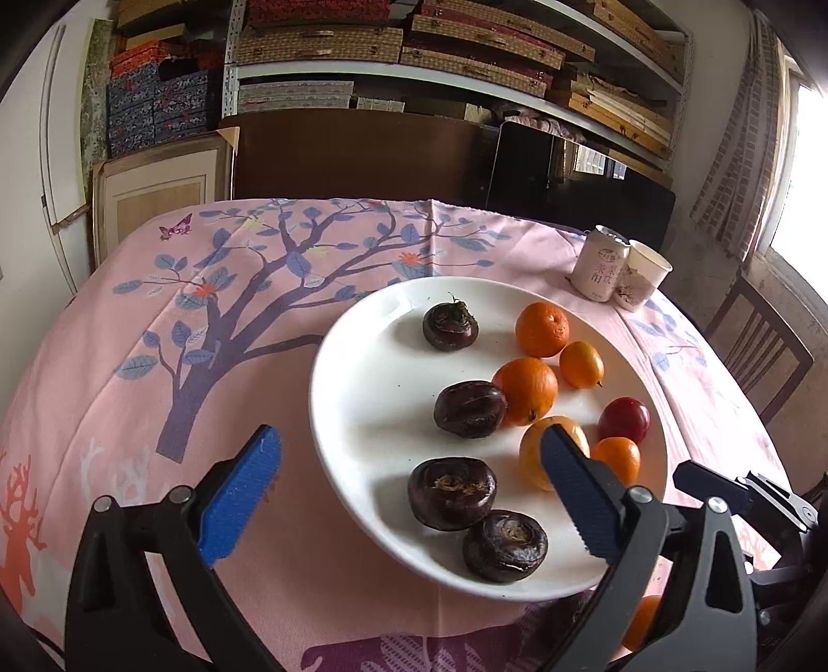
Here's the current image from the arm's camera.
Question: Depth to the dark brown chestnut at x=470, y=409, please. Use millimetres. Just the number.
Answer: 167

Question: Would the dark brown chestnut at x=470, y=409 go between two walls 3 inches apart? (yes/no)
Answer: Yes

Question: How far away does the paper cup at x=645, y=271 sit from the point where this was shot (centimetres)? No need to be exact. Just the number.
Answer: 32

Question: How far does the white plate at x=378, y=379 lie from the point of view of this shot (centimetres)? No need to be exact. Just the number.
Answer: 21

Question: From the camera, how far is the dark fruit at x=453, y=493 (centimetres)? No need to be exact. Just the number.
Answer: 13

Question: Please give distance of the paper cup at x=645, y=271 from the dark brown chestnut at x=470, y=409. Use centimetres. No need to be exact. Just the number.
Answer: 34

